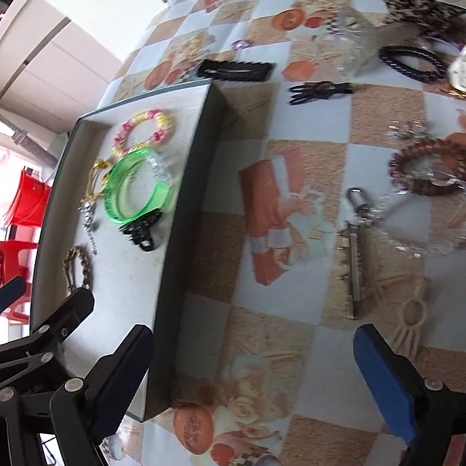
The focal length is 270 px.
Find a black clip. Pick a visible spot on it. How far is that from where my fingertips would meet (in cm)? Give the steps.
Where the fingertips would meet: at (254, 329), depth ~ 12.9 cm
Black clip: at (138, 229), depth ~ 21.3 cm
Forward = object depth - fingertip depth = 21.3 - 12.9 = 8.4 cm
Right of the fingertips ~ -9.7 cm
Down from the fingertips ~ -5.8 cm
Straight-line distance = sqrt(forward**2 + right**2 + down**2) = sqrt(8.4**2 + (-9.7)**2 + (-5.8)**2) = 14.1 cm
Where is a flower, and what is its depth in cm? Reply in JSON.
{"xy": [241, 406], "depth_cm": 17.9}
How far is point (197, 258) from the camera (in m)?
0.211
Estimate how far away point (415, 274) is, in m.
0.152
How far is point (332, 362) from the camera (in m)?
0.163
